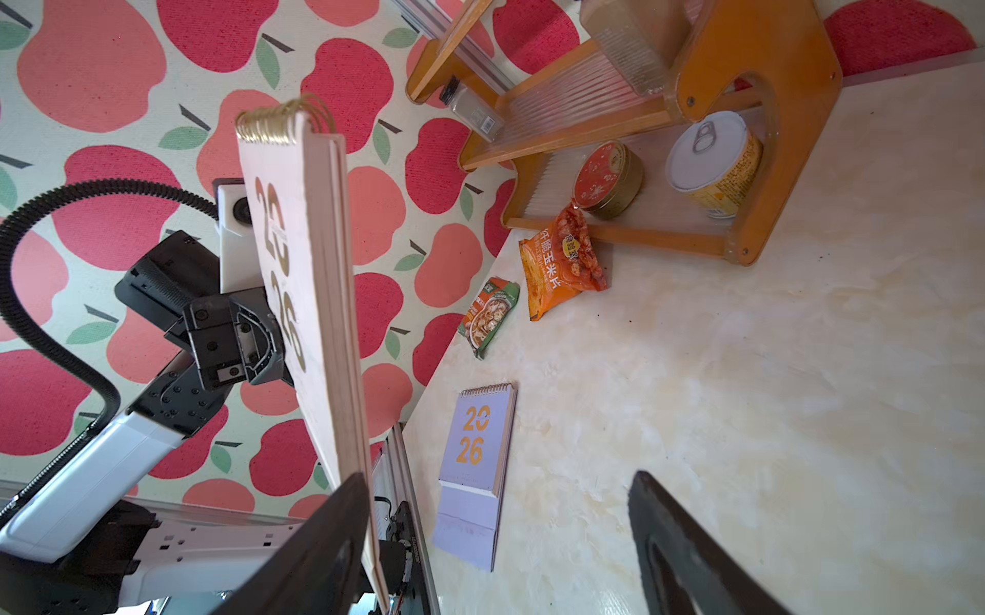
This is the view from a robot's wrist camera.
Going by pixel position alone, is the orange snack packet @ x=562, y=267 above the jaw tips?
yes

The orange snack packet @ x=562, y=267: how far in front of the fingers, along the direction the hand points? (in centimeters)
37.5 cm

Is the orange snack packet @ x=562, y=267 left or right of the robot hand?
right

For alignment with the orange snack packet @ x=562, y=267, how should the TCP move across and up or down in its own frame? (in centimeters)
right 8.9 cm, then down 8.8 cm

